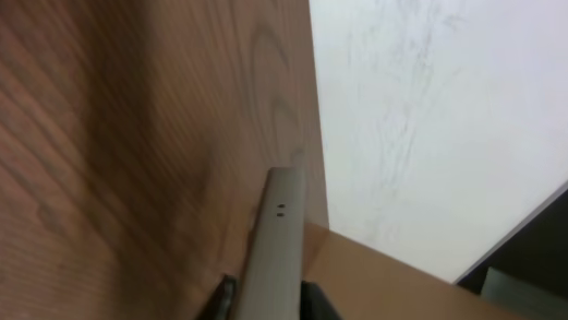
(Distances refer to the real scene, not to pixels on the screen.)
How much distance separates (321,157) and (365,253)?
428 mm

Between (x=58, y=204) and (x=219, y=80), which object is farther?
(x=219, y=80)

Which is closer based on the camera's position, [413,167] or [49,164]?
[49,164]

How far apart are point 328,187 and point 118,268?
598 millimetres

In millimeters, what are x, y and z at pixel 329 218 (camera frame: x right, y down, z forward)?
(130, 168, 1006)

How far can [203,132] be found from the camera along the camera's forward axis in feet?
1.10

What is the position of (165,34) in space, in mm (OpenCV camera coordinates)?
(-84, -89, 253)

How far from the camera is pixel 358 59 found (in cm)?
46.9

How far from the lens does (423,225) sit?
75.5cm

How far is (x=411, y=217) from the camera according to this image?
29.65 inches

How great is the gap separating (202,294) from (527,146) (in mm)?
458

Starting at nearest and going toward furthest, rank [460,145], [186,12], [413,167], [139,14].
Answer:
1. [139,14]
2. [186,12]
3. [460,145]
4. [413,167]

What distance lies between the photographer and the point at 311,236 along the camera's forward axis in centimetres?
91.9

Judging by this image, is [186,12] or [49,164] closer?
[49,164]

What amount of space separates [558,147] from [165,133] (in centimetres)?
44.7

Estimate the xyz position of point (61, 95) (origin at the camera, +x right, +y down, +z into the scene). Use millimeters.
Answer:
(-127, -37, 201)

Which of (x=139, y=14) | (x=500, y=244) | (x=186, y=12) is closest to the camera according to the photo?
(x=139, y=14)

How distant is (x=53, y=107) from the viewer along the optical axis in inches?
7.85

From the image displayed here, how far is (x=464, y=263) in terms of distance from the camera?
31.82 inches

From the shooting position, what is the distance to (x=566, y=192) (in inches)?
18.84

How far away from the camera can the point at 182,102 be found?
0.29 m

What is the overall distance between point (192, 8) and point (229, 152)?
16.2cm

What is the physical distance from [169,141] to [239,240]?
0.25m
